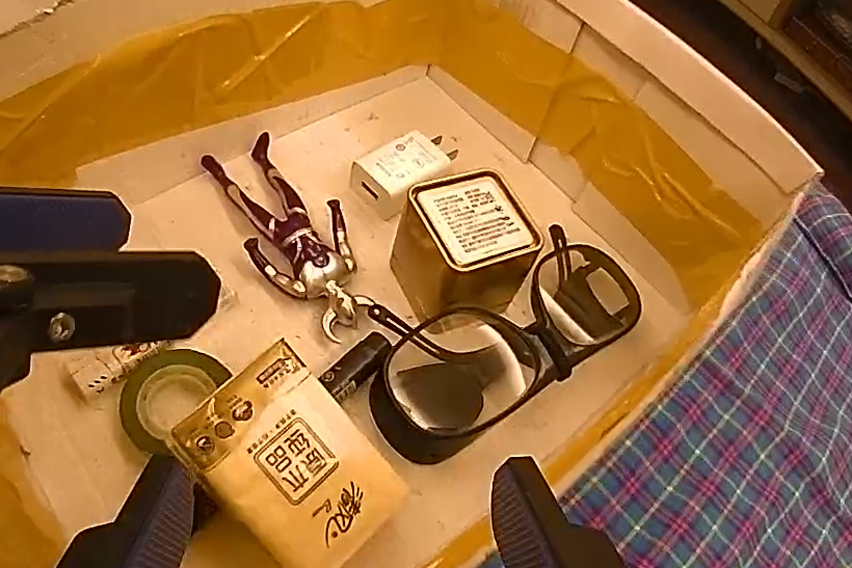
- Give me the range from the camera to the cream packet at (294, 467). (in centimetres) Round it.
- It's about 21 cm away.
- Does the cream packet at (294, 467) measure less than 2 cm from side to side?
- no
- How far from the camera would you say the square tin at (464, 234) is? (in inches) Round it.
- Close to 10 in.
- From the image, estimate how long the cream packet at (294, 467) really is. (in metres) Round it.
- About 0.07 m, I think.
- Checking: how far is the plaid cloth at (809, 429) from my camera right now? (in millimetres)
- I'd estimate 270 mm.
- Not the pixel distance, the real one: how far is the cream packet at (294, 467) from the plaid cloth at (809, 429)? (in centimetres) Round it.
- They're about 27 cm apart.
